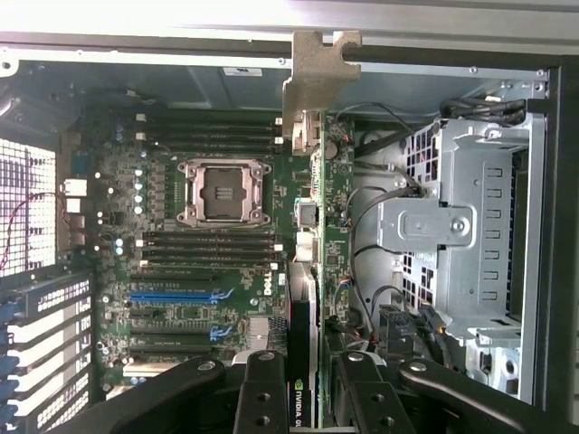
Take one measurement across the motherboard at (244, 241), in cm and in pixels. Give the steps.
Physical size: about 28.6 cm
Edge pixels: (89, 253), (347, 234)
Size in pixels = sqrt((347 - 89)^2 + (253 - 234)^2) = 259 px
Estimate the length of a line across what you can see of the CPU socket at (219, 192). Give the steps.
Physical size: about 8.3 cm
Edge pixels: (186, 192), (262, 194)
Size in pixels = sqrt((262 - 186)^2 + (194 - 192)^2) = 76 px
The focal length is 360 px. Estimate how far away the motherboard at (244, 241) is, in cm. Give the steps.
Depth = focal length * physical size / size in pixels = 360 * 28.6 / 259 = 39.8 cm
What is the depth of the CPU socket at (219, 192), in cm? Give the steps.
Depth = focal length * physical size / size in pixels = 360 * 8.3 / 76 = 39.3 cm
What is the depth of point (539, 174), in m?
0.256
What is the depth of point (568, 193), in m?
0.254
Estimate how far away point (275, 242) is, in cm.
39.4
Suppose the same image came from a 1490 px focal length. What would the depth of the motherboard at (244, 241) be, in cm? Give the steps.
Depth = focal length * physical size / size in pixels = 1490 * 28.6 / 259 = 164.5 cm
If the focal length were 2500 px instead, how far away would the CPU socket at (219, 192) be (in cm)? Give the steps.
Depth = focal length * physical size / size in pixels = 2500 * 8.3 / 76 = 273.0 cm
